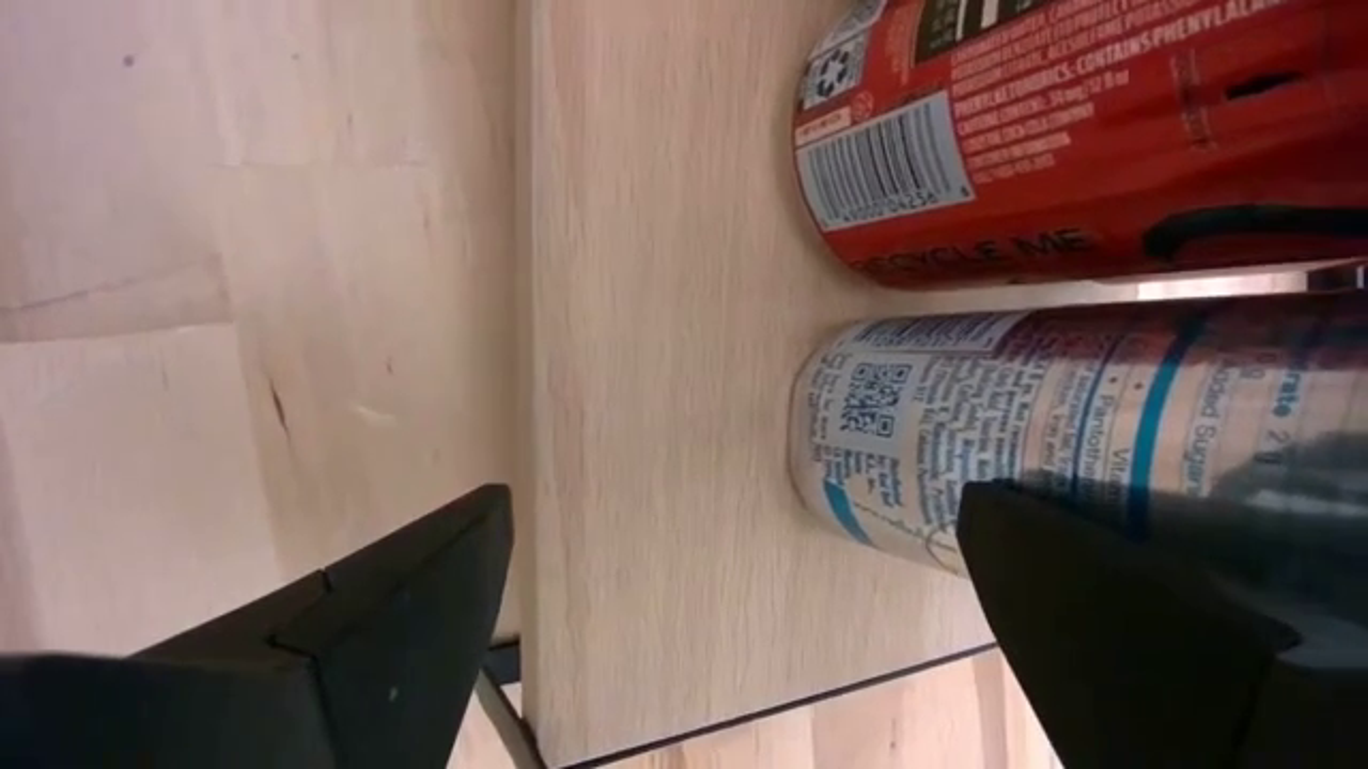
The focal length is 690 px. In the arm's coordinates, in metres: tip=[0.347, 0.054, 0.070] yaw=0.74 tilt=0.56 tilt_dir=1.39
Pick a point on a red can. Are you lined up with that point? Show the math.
Red can: pixel (1048, 139)
Where the gripper would land: (655, 475)
Error right in the image ≈ 0.032 m
Error up in the image ≈ 0.054 m
Image right, in the arm's axes = (cos(yaw), sin(yaw)) = (cos(0.74), sin(0.74)) = (0.738, 0.674)
Image up, in the arm's axes = (-sin(yaw), cos(yaw)) = (-0.674, 0.738)
Move = error right * image right + error up * image up = 0.032 * (0.738, 0.674) + 0.054 * (-0.674, 0.738) = (-0.013, 0.061) m
Target = tip + move = (0.347, 0.054) + (-0.013, 0.061) = (0.334, 0.115) m
Distance to move = sqrt((-0.013)^2 + 0.061^2) = 0.062 m
Lined up (within 0.02 m)? 0.062 >= 0.02, so no
